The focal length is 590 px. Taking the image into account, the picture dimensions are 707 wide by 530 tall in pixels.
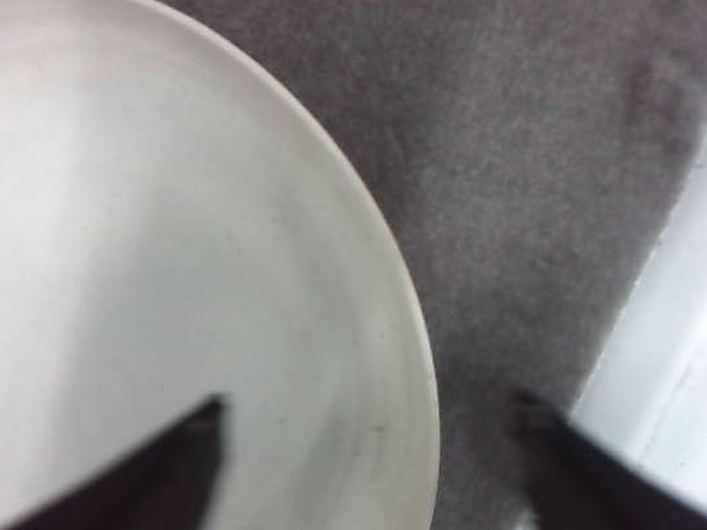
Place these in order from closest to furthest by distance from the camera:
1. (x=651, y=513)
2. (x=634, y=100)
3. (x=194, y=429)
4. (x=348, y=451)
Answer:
(x=651, y=513) → (x=194, y=429) → (x=634, y=100) → (x=348, y=451)

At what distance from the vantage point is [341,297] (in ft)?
0.474

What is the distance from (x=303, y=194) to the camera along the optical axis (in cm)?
14.2

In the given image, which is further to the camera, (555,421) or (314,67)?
(314,67)

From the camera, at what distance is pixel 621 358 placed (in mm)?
141

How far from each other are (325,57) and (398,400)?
0.084 m

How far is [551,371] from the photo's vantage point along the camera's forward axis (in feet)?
0.473

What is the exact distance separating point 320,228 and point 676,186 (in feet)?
0.264

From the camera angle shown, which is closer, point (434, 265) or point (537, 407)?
point (537, 407)

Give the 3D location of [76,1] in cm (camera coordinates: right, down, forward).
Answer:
(-6.5, -6.2, 14.3)

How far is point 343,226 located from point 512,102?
4.8 cm

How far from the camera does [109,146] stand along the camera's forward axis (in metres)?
0.161

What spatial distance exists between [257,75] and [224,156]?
0.023 m

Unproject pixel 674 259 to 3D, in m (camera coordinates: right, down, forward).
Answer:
(0.073, -0.001, 0.135)

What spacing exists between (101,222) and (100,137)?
0.023m

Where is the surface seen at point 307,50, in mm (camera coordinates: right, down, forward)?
(-11, -52, 145)

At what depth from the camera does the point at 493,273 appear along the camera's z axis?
0.143 metres

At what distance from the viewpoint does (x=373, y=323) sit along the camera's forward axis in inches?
5.53

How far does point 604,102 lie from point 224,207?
0.094m

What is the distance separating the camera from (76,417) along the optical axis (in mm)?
180

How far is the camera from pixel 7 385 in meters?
0.184

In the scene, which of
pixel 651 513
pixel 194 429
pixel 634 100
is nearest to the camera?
pixel 651 513

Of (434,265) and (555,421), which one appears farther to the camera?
(434,265)
